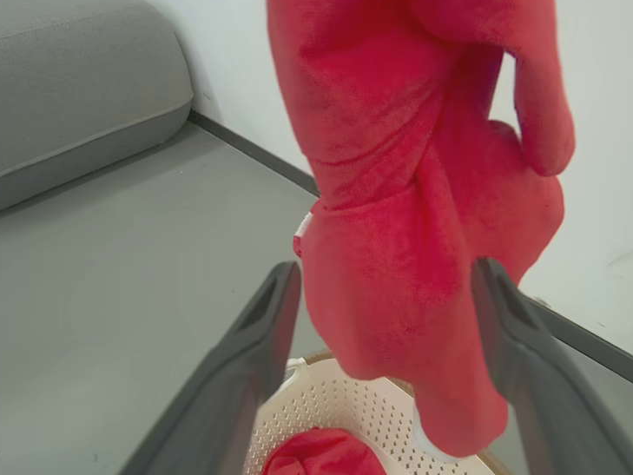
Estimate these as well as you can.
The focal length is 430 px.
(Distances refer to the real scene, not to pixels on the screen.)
the spot at pixel (132, 131) / the spot at pixel (587, 112) distance: 0.706 m
measured distance the spot at pixel (29, 32) to the spot at pixel (46, 207): 0.272 m
the spot at pixel (132, 131) vs the spot at pixel (438, 307) closest: the spot at pixel (438, 307)
depth of the spot at pixel (29, 32): 0.640 m
farther from viewpoint the spot at pixel (205, 297) vs the spot at pixel (587, 112): the spot at pixel (205, 297)
dist the spot at pixel (205, 297) to the spot at pixel (11, 112): 0.384 m
